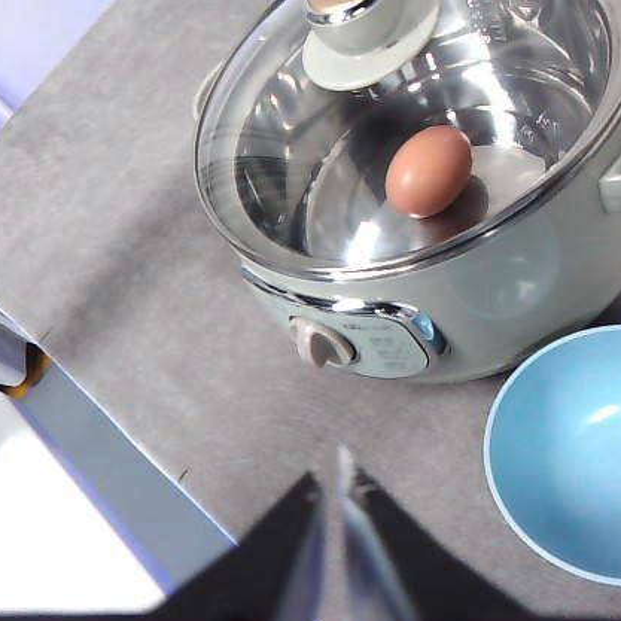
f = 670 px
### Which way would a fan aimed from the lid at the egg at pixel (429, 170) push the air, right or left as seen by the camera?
Left.

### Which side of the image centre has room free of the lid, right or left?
Left.

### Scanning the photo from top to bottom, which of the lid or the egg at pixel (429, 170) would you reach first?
The lid.

